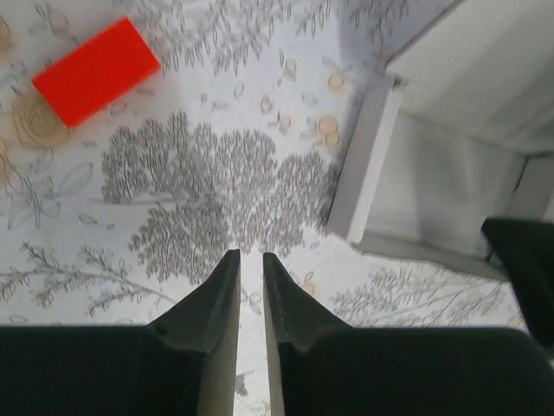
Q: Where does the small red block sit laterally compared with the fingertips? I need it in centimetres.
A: The horizontal offset in the image from the tool tip to the small red block is 6.3 cm left.
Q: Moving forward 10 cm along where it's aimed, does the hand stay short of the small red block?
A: no
